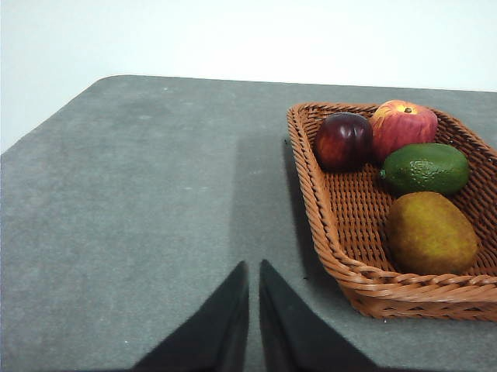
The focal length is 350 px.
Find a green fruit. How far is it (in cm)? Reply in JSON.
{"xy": [420, 167], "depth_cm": 32.8}
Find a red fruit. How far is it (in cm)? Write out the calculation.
Position in the image: (344, 136)
Endpoints: (343, 112), (343, 170)
Apparent span = 170 - 112 = 58 px
Real span: about 6.3 cm
Distance = focal length * real span / apparent span = 350 * 6.3 / 58 = 38.0 cm
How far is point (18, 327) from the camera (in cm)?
22.8
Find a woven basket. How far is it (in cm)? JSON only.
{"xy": [347, 204], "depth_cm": 34.4}
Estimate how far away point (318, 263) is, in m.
0.288
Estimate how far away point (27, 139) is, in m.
0.452
